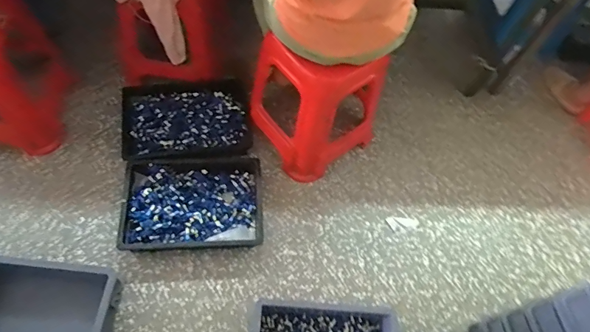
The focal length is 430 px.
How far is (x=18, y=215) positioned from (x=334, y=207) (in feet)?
3.380

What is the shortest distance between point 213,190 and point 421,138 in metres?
0.826

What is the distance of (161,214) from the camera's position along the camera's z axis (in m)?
1.334

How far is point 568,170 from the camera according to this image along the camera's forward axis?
163.5cm

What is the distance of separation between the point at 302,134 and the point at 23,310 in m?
0.949

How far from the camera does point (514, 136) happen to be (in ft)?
5.534

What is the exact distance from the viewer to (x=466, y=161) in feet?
5.340

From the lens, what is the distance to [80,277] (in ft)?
3.920

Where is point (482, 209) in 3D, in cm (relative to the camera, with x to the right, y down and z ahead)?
(67.5, 15.8, 152.9)

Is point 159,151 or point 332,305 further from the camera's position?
point 159,151

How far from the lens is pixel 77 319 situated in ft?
3.848

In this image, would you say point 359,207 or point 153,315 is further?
point 359,207

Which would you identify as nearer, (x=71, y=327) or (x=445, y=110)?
(x=71, y=327)

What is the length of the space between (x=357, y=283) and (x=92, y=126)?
109.4 cm

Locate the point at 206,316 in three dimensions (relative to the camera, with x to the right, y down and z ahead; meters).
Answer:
(-0.263, 0.451, 1.270)

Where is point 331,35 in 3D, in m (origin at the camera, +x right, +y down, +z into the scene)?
(0.096, -0.345, 1.120)

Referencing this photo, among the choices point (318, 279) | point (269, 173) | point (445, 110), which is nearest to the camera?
point (318, 279)

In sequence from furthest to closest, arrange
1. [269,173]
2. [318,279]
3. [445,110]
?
[445,110]
[269,173]
[318,279]

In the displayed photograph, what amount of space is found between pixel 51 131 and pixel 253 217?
0.929 metres

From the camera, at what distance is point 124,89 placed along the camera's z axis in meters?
1.593

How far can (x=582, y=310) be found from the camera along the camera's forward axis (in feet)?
2.860

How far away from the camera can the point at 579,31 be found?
6.110ft

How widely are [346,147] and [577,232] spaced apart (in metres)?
0.892
